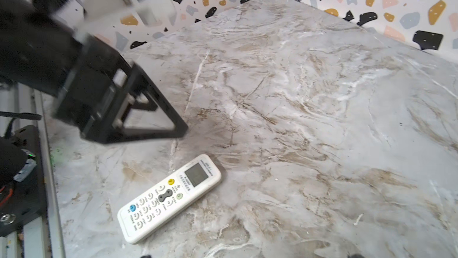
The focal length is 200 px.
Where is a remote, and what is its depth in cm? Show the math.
Position in the image: (153, 208)
Edge pixels: (157, 183), (178, 213)
Apparent size = √((178 − 157)² + (213 − 183)²) = 37 px
True size ≈ 4.9 cm
Depth = focal length × true size ÷ apparent size = 200 × 4.9 ÷ 37 = 26.5 cm
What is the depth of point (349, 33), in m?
0.495
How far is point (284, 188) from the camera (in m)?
0.276
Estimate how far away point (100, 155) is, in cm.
33.4
